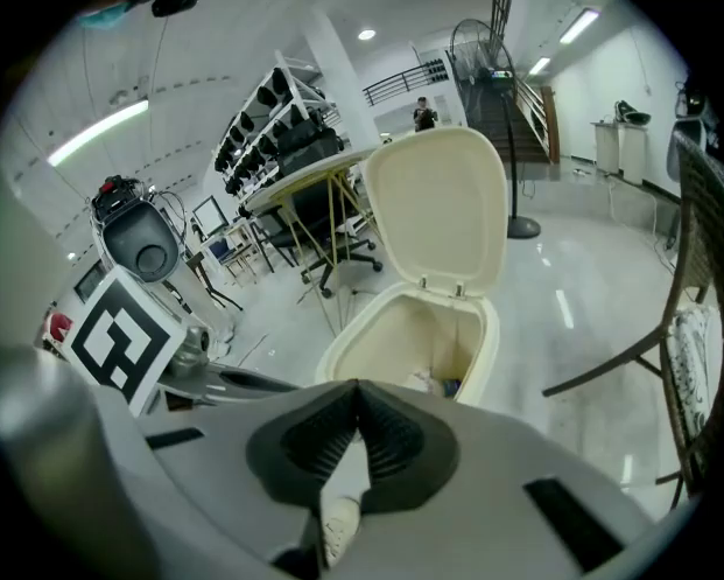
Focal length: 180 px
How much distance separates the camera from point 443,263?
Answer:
Approx. 0.27 m.
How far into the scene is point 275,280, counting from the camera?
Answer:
Approx. 1.70 m.
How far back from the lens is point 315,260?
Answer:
Approx. 1.70 m.
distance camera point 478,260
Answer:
Approx. 0.22 m.
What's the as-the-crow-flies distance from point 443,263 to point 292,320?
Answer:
Approx. 1.02 m.
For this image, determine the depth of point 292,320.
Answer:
Approx. 1.07 m.
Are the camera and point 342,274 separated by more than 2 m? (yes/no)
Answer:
No.
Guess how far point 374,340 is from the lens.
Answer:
Approx. 0.32 m.
